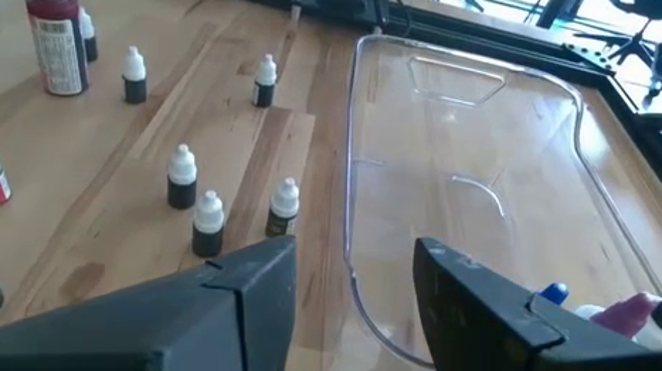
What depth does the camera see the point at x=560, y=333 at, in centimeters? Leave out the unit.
6.4
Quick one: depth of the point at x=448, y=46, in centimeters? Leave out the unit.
61.4
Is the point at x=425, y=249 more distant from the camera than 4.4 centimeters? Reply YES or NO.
YES
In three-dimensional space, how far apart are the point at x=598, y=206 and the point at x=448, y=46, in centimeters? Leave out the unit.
29.0
